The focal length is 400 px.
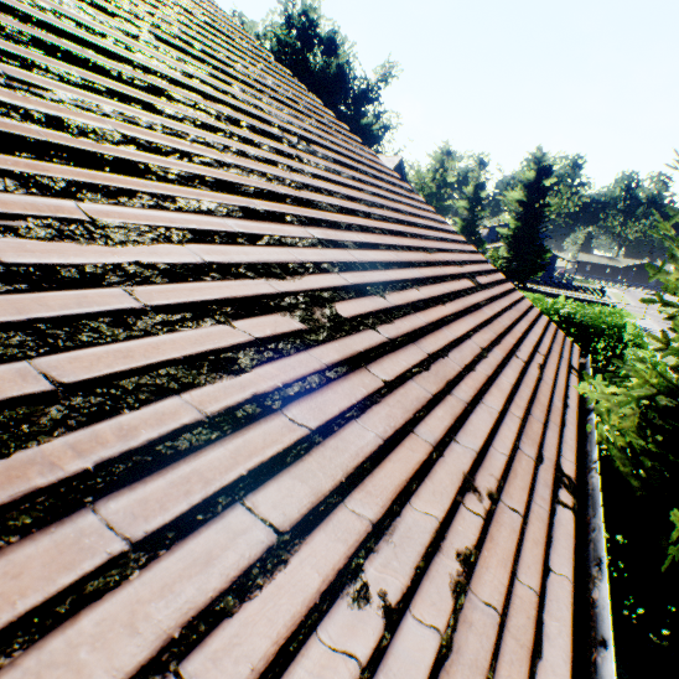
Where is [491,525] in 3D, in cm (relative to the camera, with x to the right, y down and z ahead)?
(71, 87, 191)

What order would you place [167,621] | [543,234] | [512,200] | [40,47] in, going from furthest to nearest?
1. [543,234]
2. [512,200]
3. [40,47]
4. [167,621]

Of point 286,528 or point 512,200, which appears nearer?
point 286,528

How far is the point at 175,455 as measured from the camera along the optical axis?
1.08 metres

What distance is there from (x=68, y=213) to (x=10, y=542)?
3.29 ft

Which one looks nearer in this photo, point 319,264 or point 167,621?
point 167,621

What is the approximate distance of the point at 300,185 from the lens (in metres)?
2.86

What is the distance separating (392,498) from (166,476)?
873 millimetres

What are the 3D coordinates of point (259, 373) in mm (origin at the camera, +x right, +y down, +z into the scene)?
(-296, 123, 1467)

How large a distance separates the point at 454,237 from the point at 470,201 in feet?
209

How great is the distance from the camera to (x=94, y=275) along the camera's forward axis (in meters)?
1.23

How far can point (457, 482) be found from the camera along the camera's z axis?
1937mm

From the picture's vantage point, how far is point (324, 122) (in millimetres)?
4566

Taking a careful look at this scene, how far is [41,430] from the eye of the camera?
903 millimetres

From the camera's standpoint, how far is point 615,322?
18.5 metres

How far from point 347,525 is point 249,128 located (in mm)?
2740

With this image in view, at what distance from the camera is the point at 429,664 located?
4.07ft

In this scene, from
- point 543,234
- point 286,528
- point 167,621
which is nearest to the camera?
point 167,621

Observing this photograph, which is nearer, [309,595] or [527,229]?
[309,595]

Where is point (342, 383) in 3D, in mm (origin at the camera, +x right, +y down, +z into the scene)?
(13, 192, 1779)

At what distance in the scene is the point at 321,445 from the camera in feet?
4.82

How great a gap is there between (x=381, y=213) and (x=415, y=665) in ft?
11.3

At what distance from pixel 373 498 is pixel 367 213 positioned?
2695 mm
